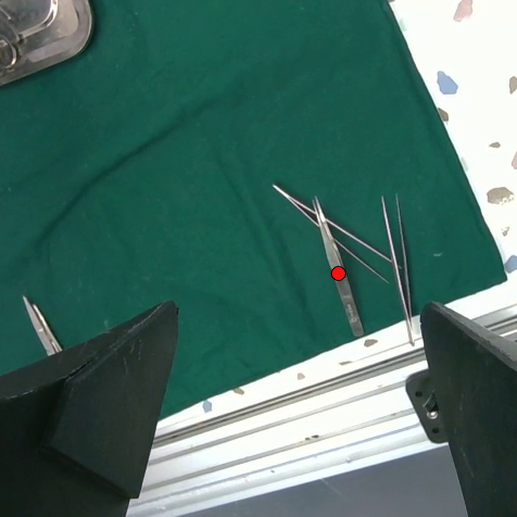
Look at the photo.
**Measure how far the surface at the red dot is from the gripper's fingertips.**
0.231 m.

